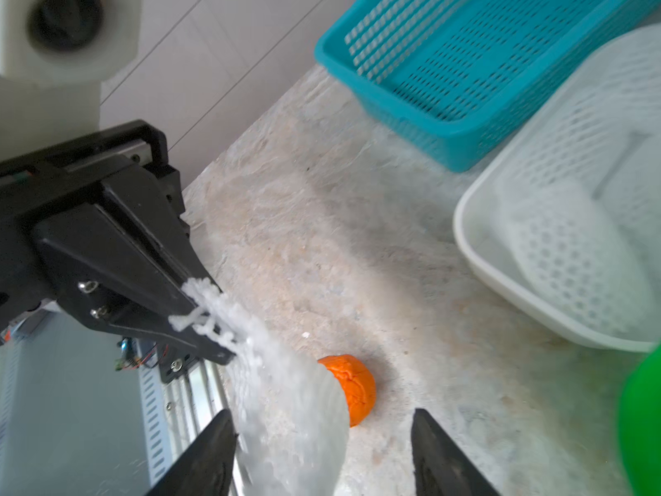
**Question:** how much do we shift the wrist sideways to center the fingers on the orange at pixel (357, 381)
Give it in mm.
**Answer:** right 32

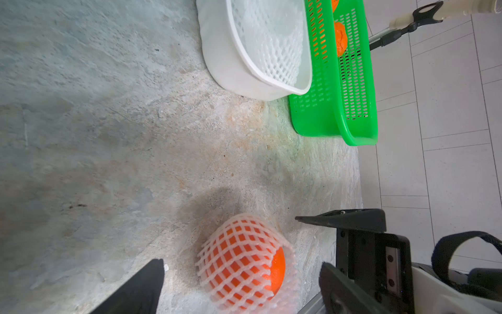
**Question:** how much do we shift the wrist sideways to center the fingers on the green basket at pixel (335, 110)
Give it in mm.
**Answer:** right 128

